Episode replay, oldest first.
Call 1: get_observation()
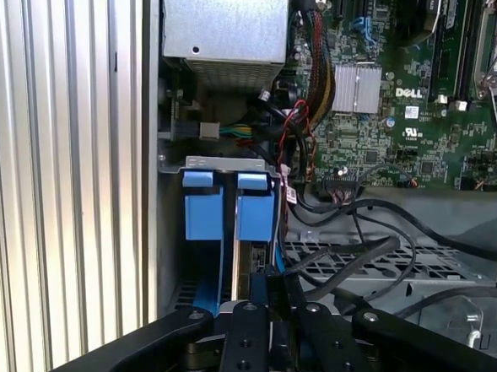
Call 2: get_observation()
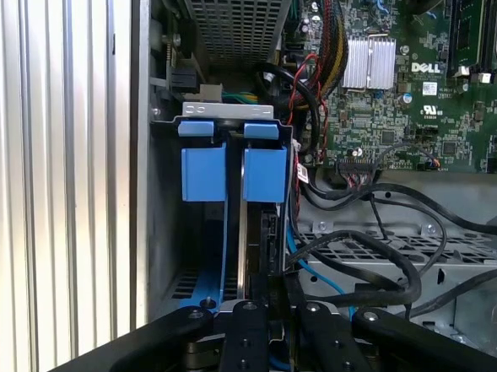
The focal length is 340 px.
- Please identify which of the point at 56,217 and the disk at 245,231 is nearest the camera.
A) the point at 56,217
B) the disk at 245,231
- B)
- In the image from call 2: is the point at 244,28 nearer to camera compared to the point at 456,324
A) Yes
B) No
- A)
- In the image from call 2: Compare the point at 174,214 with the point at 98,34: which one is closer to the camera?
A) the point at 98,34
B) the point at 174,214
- B)
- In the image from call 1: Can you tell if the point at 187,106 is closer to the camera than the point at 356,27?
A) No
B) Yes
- B)
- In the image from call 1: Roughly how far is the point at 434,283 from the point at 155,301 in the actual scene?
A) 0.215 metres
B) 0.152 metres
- A)
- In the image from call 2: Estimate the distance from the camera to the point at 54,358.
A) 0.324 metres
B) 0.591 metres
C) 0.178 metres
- A)
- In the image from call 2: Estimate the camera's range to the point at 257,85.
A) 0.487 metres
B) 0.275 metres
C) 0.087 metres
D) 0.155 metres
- B)
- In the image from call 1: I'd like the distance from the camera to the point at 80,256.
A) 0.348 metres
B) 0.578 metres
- A)
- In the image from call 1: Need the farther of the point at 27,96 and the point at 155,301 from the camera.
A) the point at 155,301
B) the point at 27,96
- B)
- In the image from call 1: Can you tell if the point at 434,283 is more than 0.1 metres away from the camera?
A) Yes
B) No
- A)
